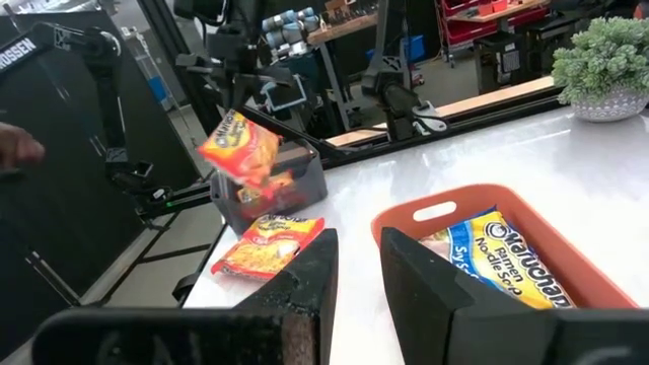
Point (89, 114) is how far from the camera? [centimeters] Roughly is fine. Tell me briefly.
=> The z-distance from the camera to point (89, 114) is 241 cm.
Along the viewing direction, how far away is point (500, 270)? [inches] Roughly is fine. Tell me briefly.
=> The camera is separated from point (500, 270) by 10 in.
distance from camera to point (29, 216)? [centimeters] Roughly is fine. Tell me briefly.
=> Along the camera's viewing axis, point (29, 216) is 186 cm out.
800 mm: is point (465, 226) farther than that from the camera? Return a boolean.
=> false
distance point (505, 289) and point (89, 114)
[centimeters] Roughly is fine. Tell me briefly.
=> A string stretched from point (505, 289) to point (89, 114) would measure 293 cm.
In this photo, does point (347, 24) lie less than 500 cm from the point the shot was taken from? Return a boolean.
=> true
